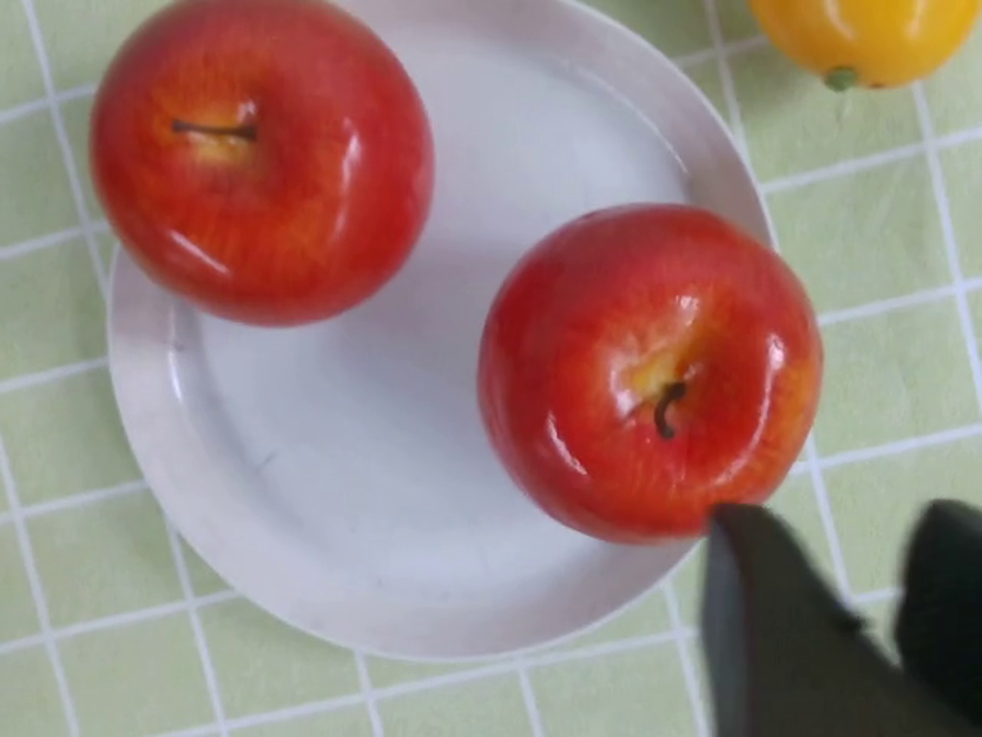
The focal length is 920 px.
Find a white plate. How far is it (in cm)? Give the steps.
Position in the image: (385, 507)
Edges: (234, 587), (691, 83)
Size in pixels = √((691 - 234)² + (587 - 83)²) = 680 px
Actual size ≈ 18.7 cm
Depth = focal length × actual size / size in pixels = 920 × 18.7 / 680 = 25.3 cm
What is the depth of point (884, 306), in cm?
25.8
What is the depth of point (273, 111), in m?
0.201
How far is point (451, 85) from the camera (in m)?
0.268
